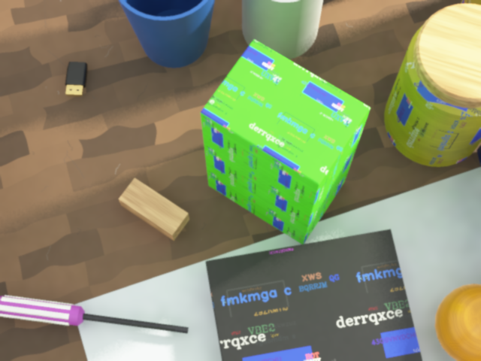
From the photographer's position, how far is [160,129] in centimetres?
74.9

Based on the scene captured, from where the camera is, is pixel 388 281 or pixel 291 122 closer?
pixel 291 122

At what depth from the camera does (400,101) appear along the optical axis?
0.678m

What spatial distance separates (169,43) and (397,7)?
0.219 meters

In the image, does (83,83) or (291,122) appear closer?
(291,122)

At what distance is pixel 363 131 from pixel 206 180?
14.2 cm

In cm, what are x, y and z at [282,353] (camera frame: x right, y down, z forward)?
(3.2, 13.2, 66.3)

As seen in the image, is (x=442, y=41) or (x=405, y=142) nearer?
(x=442, y=41)

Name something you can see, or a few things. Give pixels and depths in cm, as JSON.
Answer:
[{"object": "box", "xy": [279, 140], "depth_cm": 57.6}, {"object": "screwdriver", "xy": [67, 314], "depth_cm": 68.0}]

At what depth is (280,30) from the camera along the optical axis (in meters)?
0.718

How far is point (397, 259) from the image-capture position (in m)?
0.687

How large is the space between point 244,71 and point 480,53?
173 mm

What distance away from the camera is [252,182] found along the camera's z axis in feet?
2.130

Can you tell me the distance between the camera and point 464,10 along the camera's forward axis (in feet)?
2.081

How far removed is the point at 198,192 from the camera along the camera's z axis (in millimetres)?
730

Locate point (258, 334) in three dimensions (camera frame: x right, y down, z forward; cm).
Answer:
(1.4, 11.8, 66.8)

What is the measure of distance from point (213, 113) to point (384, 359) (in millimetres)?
235

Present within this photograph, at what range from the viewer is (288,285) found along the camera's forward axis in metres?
0.680
